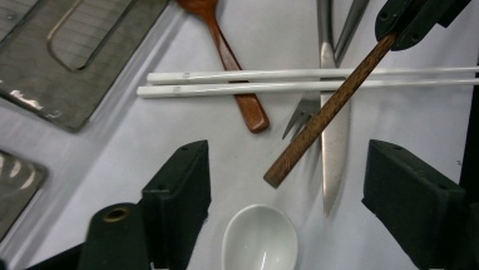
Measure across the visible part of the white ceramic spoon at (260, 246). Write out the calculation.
Real size ≈ 4.3 cm
Edges: (222, 246), (297, 246)
Size in pixels = 297 - 222 = 75 px
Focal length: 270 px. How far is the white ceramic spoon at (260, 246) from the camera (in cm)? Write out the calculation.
Depth = focal length · real size / size in pixels = 270 · 4.3 / 75 = 15.5 cm
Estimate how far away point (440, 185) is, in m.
0.068
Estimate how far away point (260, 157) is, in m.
0.189
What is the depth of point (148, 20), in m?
0.225
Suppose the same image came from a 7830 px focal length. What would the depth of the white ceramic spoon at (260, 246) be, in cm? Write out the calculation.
Depth = focal length · real size / size in pixels = 7830 · 4.3 / 75 = 448.9 cm
